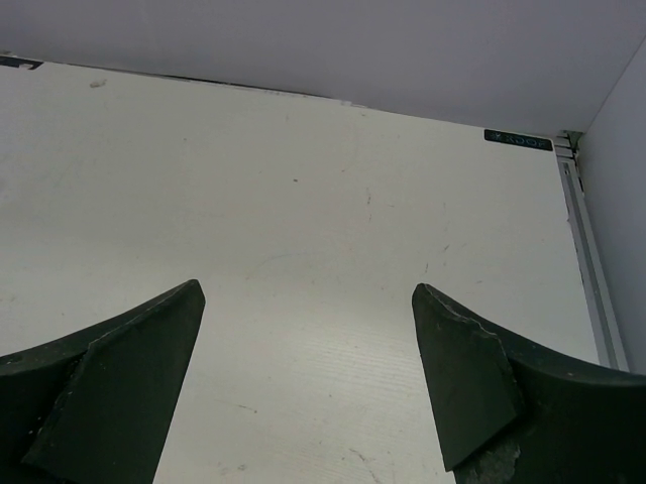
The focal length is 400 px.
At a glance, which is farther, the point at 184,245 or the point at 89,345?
the point at 184,245

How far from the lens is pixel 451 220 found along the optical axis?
21.11 inches

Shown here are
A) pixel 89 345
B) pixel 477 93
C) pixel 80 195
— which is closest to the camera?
pixel 89 345

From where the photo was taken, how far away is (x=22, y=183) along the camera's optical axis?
0.571 meters

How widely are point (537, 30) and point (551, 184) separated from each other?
22.6 centimetres

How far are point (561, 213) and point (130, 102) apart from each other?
28.85 inches

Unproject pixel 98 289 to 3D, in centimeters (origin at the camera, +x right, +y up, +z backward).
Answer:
(-26.3, -4.9, -45.8)

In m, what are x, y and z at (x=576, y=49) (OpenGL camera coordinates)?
(0.377, 0.295, -0.581)

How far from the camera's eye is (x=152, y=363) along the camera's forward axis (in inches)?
4.17

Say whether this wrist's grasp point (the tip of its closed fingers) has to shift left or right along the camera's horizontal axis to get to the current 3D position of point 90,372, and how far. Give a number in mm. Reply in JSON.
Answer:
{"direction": "left", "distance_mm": 40}

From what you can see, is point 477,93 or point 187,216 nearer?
point 187,216

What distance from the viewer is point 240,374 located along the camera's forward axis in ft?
1.308

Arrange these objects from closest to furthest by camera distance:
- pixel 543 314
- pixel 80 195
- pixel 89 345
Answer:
pixel 89 345, pixel 543 314, pixel 80 195

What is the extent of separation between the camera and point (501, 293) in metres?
0.463

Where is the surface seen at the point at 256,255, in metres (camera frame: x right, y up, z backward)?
(-0.083, -0.010, -0.494)

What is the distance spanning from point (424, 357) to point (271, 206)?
0.436 meters

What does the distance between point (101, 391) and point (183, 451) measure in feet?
1.059

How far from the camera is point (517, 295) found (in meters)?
0.462

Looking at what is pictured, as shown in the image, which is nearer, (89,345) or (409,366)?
(89,345)

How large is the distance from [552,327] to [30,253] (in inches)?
24.82

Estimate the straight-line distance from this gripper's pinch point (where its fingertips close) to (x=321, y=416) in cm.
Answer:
26.6

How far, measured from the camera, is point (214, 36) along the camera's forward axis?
706mm

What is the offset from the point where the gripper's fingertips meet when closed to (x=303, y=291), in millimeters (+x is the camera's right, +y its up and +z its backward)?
(-17, -35, -312)

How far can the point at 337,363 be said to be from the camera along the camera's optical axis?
0.407m

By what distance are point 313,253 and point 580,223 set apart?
37.8 cm

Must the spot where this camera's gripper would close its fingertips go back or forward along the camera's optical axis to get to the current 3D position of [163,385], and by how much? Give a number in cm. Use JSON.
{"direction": "back", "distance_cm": 3.7}

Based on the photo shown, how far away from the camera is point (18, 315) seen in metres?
0.436
